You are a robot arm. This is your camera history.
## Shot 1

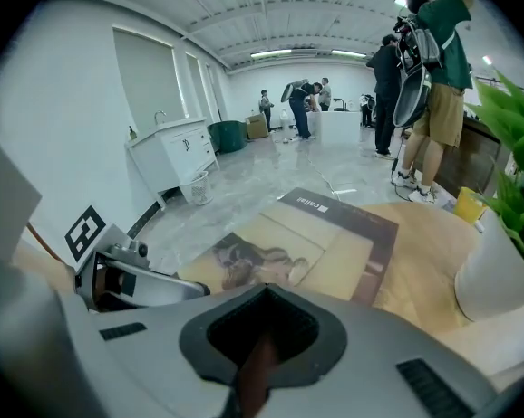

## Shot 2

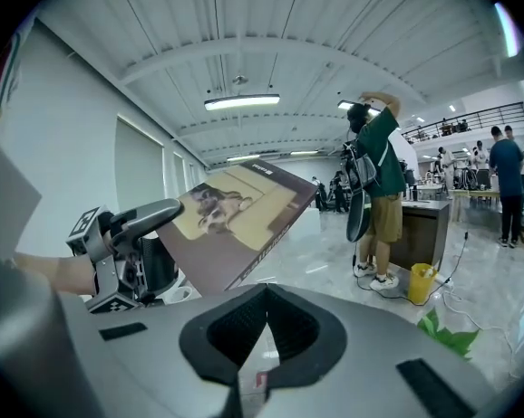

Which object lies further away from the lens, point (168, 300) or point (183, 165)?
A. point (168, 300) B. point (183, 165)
B.
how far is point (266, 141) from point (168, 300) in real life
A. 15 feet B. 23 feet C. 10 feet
A.
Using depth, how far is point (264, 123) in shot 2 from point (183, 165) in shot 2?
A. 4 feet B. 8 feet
B.
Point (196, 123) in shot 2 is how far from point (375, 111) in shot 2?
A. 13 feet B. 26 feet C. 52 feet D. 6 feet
A.
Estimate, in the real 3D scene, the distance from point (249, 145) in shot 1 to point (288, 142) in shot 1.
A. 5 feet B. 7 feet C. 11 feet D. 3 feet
D.
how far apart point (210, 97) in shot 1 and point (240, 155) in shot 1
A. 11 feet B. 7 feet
B.
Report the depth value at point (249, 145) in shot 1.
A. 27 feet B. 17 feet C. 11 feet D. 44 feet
C.
